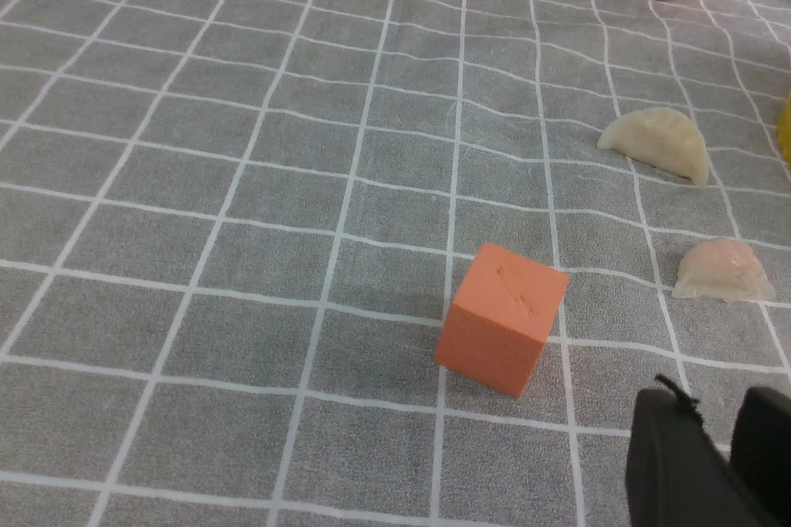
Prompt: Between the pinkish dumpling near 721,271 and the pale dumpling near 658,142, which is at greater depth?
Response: The pale dumpling.

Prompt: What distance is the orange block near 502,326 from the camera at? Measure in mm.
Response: 221mm.

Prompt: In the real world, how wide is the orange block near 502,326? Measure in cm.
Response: 3.4cm.

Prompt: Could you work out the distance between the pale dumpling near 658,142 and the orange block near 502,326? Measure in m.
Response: 0.189m.

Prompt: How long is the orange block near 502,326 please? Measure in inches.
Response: 1.9in.

